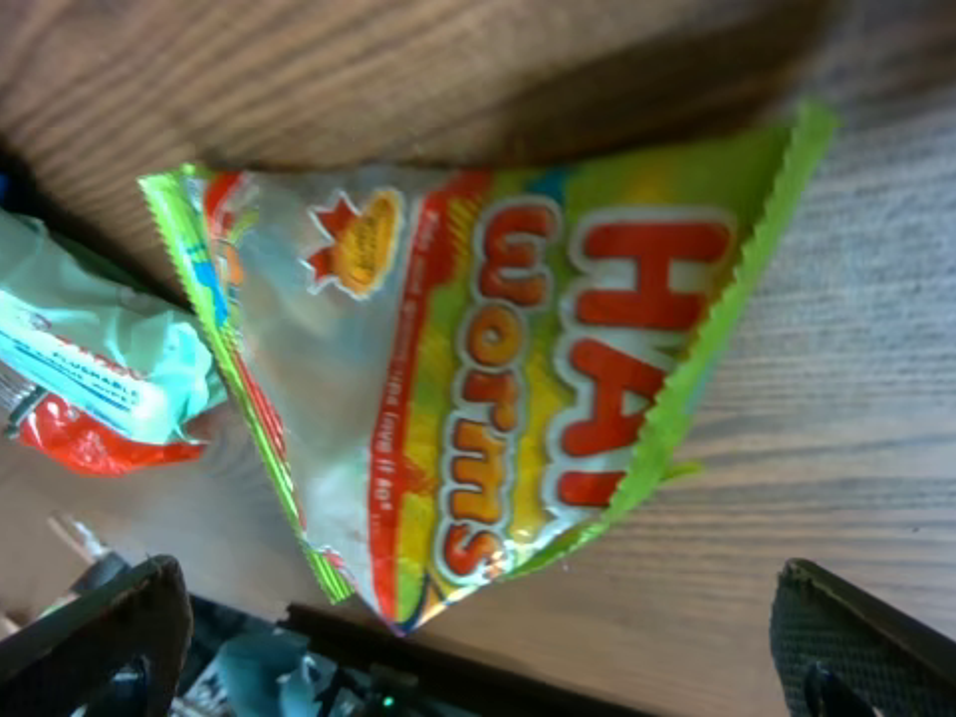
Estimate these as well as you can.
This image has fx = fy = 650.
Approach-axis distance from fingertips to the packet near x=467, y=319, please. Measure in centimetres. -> 3.8
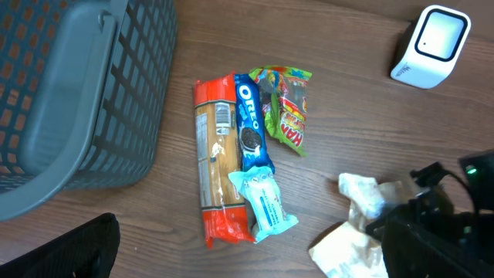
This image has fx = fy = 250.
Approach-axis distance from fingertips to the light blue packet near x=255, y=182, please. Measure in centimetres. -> 26.3
